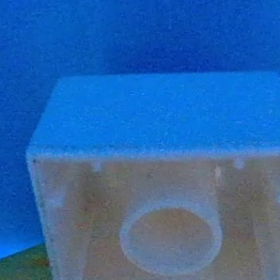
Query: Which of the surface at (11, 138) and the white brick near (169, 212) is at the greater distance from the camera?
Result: The surface at (11, 138).
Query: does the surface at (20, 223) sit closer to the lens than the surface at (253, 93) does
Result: No.
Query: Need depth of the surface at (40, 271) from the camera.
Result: About 79mm.
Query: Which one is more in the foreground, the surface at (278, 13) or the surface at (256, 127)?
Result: The surface at (256, 127).
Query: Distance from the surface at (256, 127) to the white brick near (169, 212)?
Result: About 17mm.
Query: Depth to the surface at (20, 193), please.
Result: About 101mm.
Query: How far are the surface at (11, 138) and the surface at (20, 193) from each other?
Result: About 12mm.
